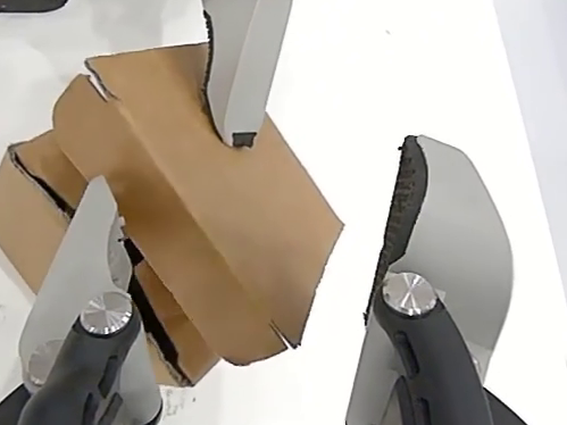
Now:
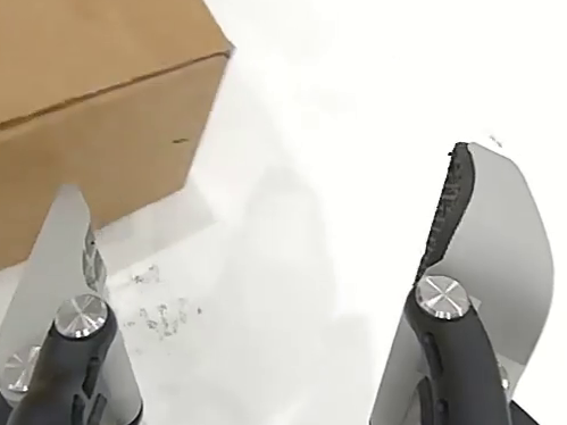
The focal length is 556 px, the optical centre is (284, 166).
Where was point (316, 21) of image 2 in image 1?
[327, 163]
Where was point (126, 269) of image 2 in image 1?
hidden
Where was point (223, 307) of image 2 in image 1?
[209, 396]
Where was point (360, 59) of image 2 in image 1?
[351, 205]
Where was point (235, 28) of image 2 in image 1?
hidden
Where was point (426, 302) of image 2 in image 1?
on the gripper
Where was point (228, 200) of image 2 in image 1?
hidden
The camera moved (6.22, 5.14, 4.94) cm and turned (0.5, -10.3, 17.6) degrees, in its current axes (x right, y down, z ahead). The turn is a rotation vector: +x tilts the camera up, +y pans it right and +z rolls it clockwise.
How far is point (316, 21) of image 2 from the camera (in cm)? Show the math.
Same point in image 1: (327, 163)
Lens distortion: small
With the camera's turn undone = (327, 163) rotated by (-0.5, 10.3, -17.6) degrees = (426, 139)
Parallax in y = 139 − 21 = 118 px
Pixels from centre = 139 − 166 = -27 px
Depth = (focal length × move down − pixels from centre × move ahead) / parallax = (556 × 5.14 − (-27) × 4.94) / 118 = (2857.84 − (-133.38)) / 118 = 2991.22 / 118 = 25.3 cm
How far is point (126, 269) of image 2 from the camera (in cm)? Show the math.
Same point in image 1: hidden, so can't triangulate
Depth ≈ 18.1 cm
